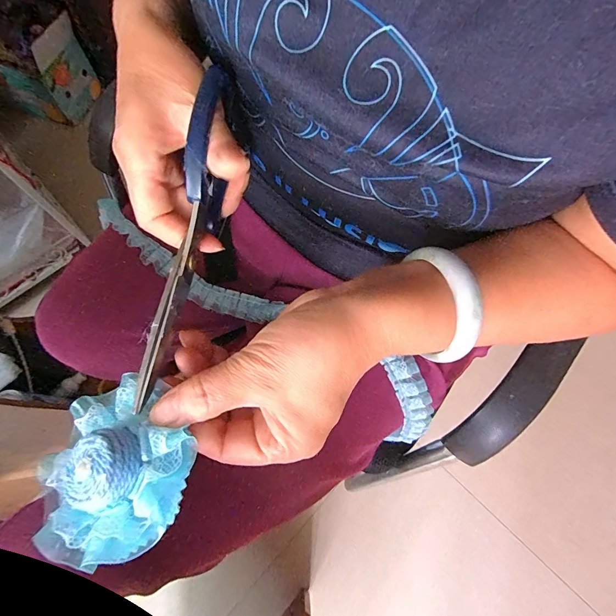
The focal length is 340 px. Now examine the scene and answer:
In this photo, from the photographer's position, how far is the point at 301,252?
0.331 m

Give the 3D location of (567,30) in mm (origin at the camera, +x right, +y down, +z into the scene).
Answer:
(94, -100, 124)

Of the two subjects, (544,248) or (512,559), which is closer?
(544,248)

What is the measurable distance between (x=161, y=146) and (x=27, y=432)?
0.623 meters

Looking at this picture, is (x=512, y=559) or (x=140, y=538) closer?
(x=140, y=538)

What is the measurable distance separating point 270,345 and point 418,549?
79.9 cm

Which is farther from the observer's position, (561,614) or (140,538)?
(561,614)

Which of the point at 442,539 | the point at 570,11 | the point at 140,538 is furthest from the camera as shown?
the point at 442,539

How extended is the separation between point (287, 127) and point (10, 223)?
841 millimetres

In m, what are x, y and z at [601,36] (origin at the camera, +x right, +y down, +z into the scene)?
(0.102, -0.095, 0.120)

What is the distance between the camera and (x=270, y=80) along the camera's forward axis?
192mm

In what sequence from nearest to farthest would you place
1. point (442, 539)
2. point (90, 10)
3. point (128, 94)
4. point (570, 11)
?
point (570, 11) → point (128, 94) → point (442, 539) → point (90, 10)

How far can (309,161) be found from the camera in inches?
9.46

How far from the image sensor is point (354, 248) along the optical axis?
0.299 m

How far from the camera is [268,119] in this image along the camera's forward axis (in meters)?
0.229

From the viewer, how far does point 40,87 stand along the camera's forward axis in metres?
1.056

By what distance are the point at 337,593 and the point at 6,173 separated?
3.431ft

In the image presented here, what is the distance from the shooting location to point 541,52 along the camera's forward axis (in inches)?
5.18

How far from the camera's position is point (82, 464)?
0.486 ft

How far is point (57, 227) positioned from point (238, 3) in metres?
0.880

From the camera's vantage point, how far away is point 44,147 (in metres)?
1.077

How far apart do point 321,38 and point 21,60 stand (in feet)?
3.924

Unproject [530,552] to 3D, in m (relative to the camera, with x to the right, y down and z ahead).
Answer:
(0.498, 0.549, 0.774)
